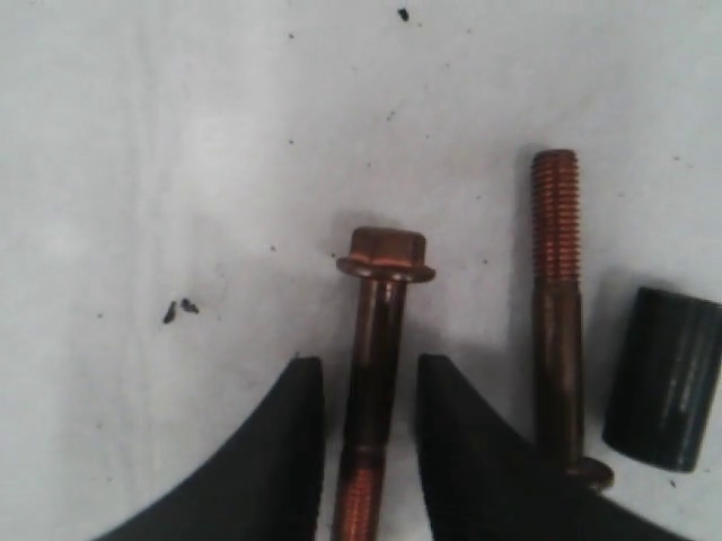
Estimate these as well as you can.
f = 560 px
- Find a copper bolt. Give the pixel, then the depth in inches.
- <378, 371>, 4 in
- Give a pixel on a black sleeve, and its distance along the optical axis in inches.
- <666, 378>, 4 in
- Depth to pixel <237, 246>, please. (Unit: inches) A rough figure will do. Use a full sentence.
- The distance between the lens and pixel <237, 246> is 5 in.
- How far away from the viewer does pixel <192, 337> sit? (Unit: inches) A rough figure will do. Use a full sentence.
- The camera sees pixel <192, 337> at a depth of 5 in.
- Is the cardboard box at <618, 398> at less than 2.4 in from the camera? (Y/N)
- I can't see the cardboard box here.
